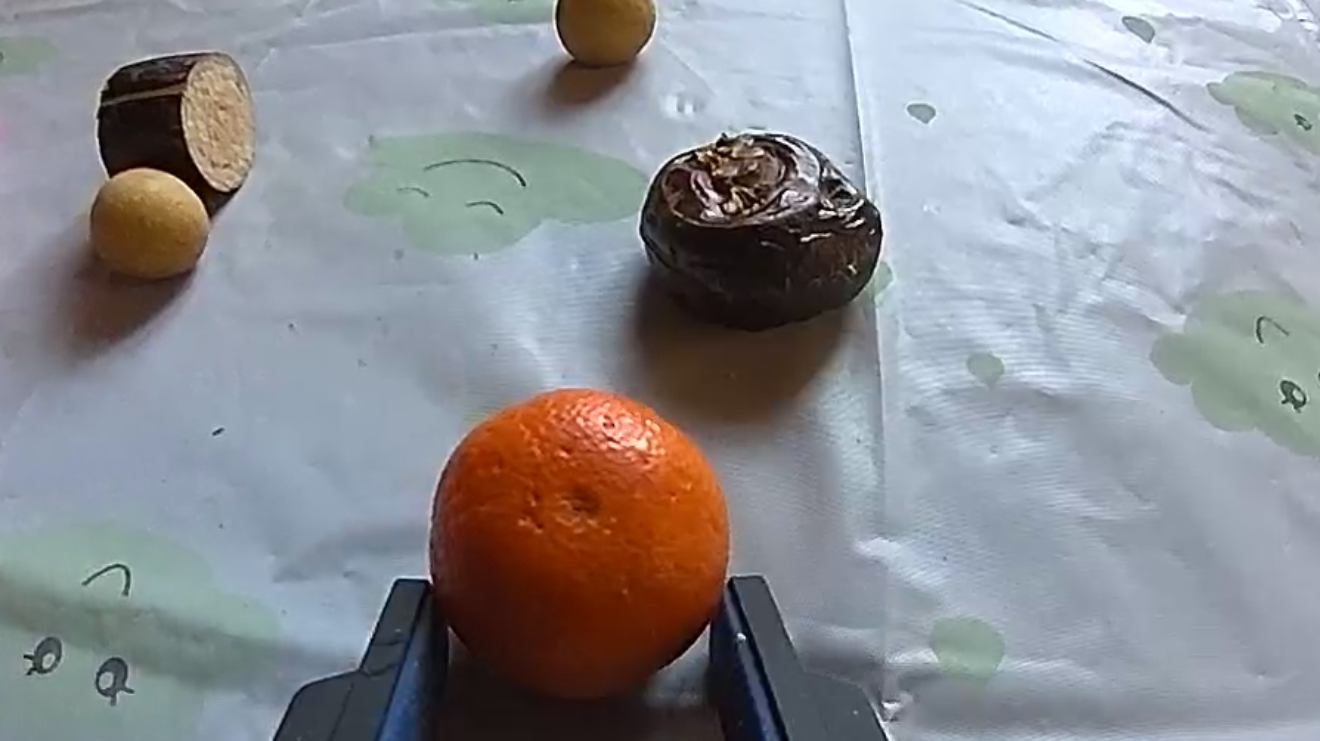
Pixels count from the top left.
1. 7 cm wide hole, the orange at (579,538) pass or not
Yep.
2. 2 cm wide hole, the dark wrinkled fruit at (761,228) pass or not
Nope.
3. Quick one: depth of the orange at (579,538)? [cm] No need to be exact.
10 cm.
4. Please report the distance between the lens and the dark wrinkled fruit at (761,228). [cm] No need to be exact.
15 cm.
